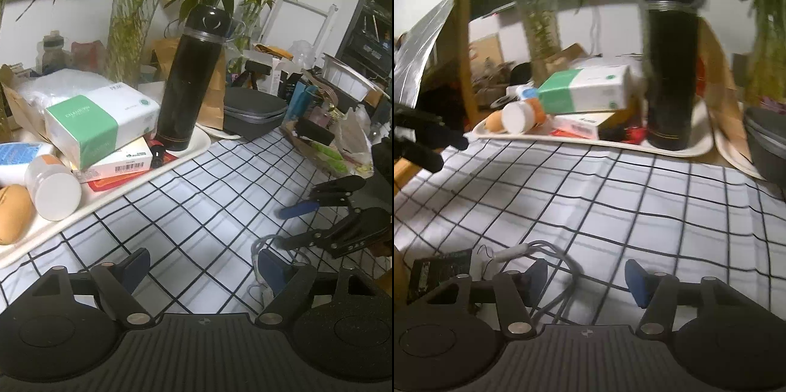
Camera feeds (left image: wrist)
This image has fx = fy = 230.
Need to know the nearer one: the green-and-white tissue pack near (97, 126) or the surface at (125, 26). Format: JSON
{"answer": "green-and-white tissue pack near (97, 126)"}
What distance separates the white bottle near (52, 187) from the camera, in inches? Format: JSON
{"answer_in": 7.2}
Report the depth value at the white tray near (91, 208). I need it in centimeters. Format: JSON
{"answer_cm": 23.0}
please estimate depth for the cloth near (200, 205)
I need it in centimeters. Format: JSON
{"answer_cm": 29.8}
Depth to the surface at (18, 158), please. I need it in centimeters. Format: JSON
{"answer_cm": 20.3}
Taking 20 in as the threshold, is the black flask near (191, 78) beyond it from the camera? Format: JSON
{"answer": false}
